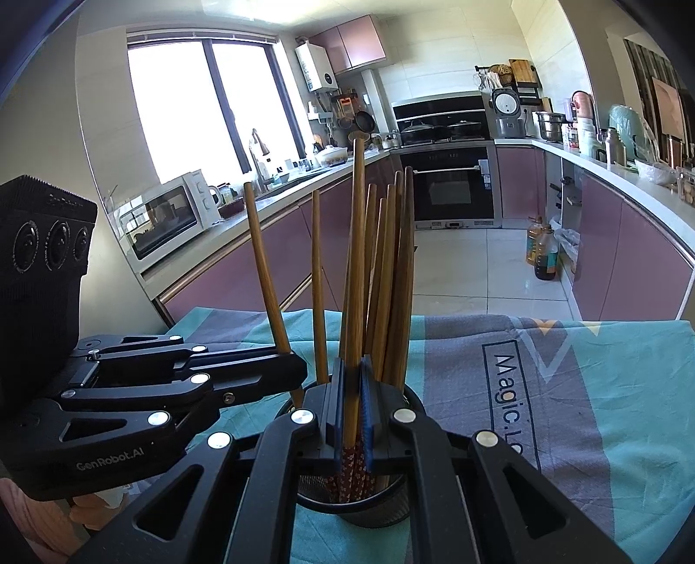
**Estimate the true distance between point <180, 288> and the sink tap near <257, 140>. Report lengths in inches.**
Approx. 44.4in

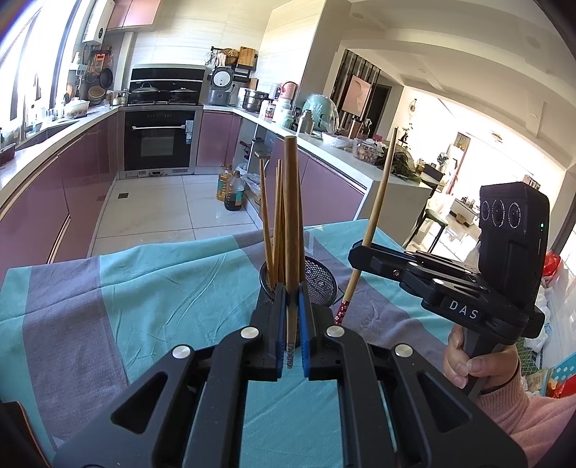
**Estimate the true distance between point <212, 294> and the oven near <158, 143>. Report lengths in inches.**
Approx. 88.1in

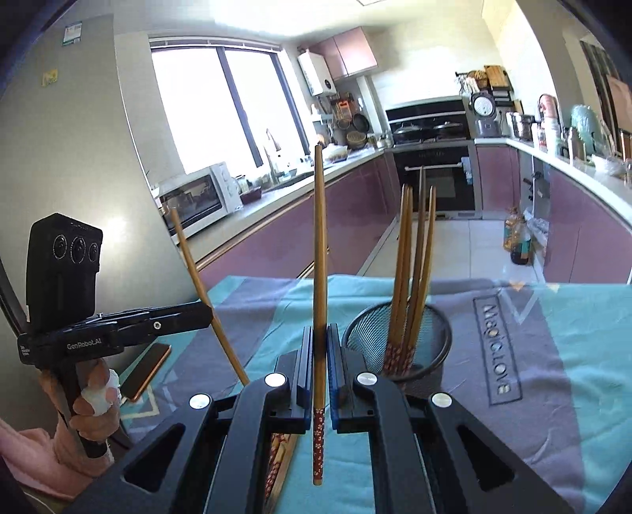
**Estimate the true distance between point <113, 330> and the phone near <146, 372>. Report lengths in inches.**
Approx. 14.3in

